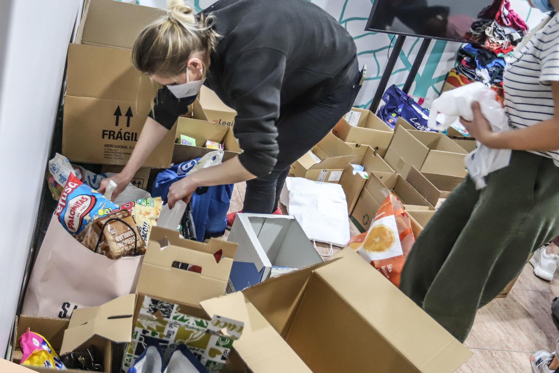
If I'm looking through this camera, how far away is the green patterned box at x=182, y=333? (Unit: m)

1.710 meters

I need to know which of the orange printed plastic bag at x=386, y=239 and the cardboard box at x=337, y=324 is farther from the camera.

The orange printed plastic bag

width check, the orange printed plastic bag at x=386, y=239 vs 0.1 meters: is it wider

Yep

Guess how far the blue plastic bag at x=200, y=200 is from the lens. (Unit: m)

2.651 meters

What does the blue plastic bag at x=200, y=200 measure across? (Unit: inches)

13.2 inches

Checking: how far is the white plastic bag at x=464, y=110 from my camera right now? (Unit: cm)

204.3 centimeters

